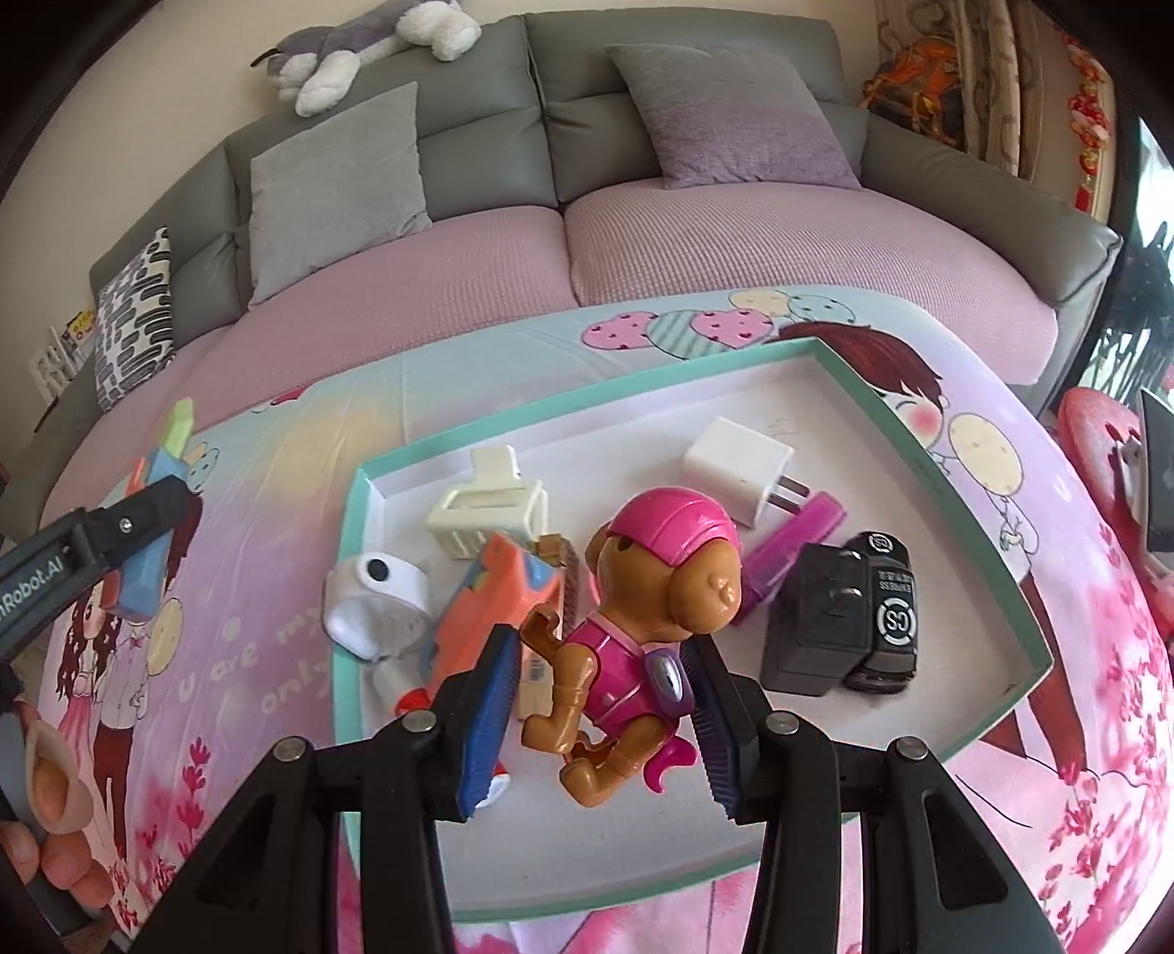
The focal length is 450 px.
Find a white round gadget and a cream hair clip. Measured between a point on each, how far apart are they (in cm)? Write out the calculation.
White round gadget: pixel (374, 599), depth ≈ 15.7 cm
Cream hair clip: pixel (487, 505), depth ≈ 20.8 cm
Offset in the image plane ≈ 5.0 cm
Depth offset = 20.8 - 15.7 = 5.1 cm
Distance = √(offset in the image plane² + depth offset²) = √(5.0² + 5.1²) = 7.1 cm
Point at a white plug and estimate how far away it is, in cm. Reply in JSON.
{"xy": [737, 466], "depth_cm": 19.6}
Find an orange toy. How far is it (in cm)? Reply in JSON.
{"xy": [487, 601], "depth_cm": 16.2}
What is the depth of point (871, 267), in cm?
39.4
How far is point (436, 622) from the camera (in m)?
0.178
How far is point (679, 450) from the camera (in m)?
0.240
